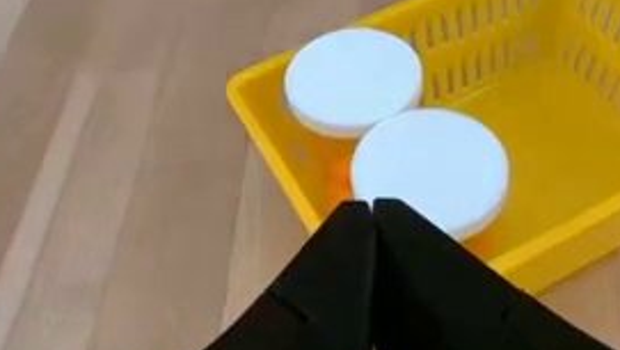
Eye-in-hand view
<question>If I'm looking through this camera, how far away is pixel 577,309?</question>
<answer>24.9 cm, roughly.</answer>
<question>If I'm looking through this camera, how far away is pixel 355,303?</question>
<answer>7.4 cm, roughly.</answer>
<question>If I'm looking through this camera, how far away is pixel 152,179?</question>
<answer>30.9 cm, roughly.</answer>
